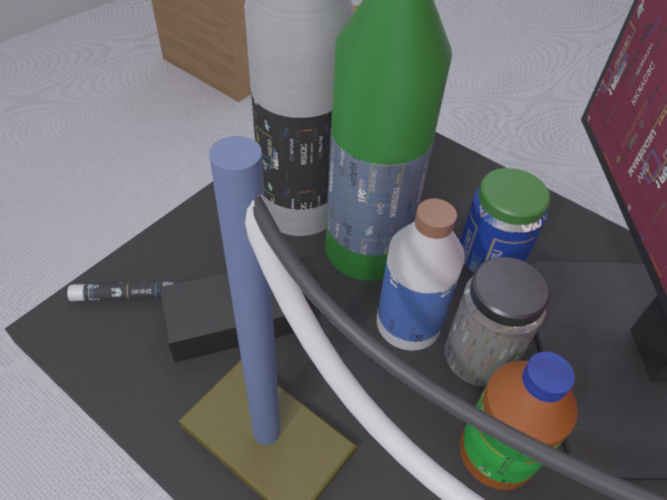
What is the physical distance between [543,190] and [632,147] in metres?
0.09

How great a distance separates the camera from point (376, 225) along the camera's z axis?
1.738ft

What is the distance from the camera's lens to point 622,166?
0.56 metres

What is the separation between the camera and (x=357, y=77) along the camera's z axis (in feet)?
1.39

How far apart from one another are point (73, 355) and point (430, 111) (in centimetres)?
37.3

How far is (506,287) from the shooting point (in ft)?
1.49

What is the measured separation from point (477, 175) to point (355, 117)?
294 millimetres

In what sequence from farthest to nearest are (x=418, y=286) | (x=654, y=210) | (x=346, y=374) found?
(x=654, y=210) > (x=418, y=286) > (x=346, y=374)

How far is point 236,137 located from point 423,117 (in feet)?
0.75

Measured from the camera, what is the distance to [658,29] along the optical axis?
503 millimetres

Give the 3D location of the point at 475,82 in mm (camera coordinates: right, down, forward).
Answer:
(580, -686, 2407)

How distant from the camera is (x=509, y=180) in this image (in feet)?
1.81

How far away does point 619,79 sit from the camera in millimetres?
565

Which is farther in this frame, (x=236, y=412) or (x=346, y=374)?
(x=236, y=412)

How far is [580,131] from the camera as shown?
2230 millimetres

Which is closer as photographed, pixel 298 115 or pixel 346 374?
pixel 346 374

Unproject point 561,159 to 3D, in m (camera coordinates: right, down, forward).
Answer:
(0.820, -0.325, 2.120)

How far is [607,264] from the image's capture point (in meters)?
0.61

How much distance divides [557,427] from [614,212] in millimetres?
1770

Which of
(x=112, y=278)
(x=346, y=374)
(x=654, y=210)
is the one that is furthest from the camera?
(x=112, y=278)

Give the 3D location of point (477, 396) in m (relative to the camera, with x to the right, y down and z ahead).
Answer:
(0.126, 0.128, 0.517)

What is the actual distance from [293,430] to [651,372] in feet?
1.04
